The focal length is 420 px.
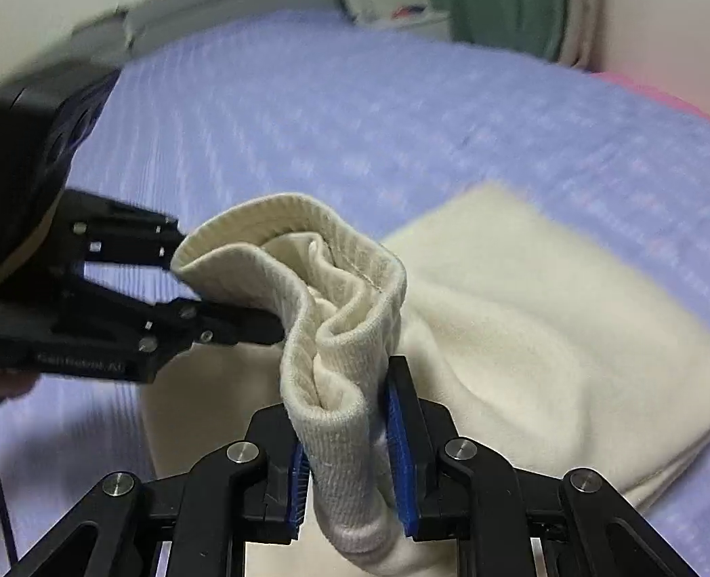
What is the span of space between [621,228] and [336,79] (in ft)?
1.881

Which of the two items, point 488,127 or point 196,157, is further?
point 196,157

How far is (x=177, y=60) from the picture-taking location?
1.230 m

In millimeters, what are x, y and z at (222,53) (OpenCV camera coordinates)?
(-436, -764, 1165)

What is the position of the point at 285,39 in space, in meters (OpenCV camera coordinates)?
(-0.226, -0.807, 1.175)

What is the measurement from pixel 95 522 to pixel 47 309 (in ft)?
0.318

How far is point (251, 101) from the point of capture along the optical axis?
0.685 meters

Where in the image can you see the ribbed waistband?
(341, 306)

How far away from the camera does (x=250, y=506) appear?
67 millimetres

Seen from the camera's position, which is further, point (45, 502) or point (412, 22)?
point (412, 22)

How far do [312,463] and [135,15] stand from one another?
2.021m

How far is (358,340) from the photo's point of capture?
0.095 meters

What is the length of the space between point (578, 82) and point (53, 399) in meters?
0.700

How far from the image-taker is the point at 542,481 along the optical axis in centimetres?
6.8

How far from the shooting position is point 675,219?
9.74 inches

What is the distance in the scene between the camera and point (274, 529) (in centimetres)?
6.5

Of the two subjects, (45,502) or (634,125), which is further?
(634,125)

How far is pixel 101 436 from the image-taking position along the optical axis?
223mm
